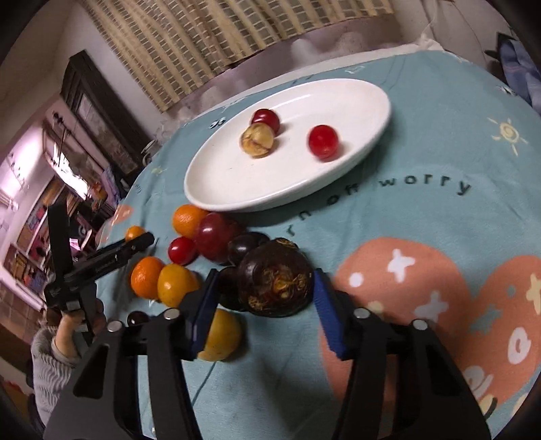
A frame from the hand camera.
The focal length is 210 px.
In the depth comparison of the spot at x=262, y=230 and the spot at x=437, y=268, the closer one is the spot at x=437, y=268.
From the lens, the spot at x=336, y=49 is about 27.0 in away.
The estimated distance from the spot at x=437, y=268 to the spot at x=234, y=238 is 5.3 in.
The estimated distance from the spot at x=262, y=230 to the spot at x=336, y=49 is 40.0 in.
